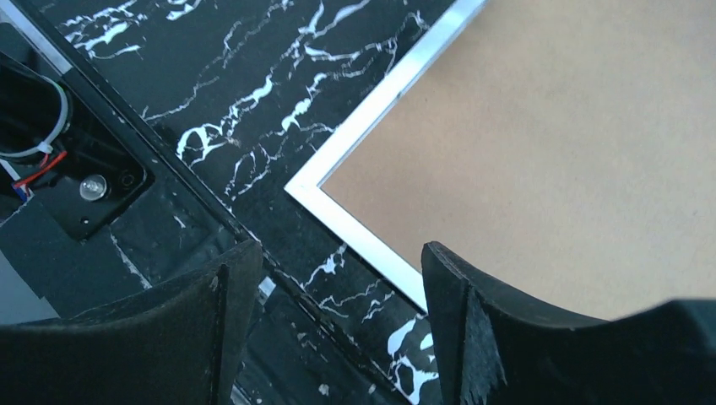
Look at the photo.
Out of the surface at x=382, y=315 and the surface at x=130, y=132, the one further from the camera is the surface at x=130, y=132.
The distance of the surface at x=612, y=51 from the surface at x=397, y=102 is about 157 mm.
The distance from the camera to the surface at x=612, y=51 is 257 mm.
